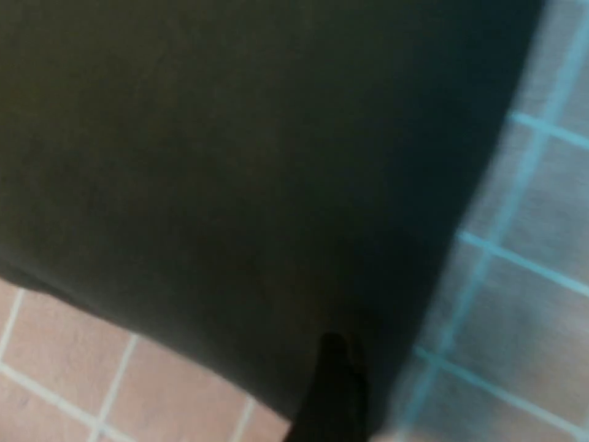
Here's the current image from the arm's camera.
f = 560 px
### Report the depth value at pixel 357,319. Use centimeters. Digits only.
17.0

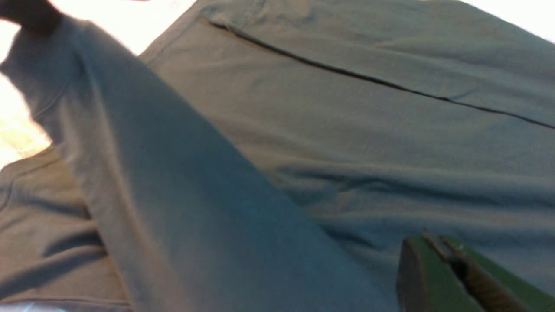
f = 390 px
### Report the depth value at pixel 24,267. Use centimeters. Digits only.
35.3

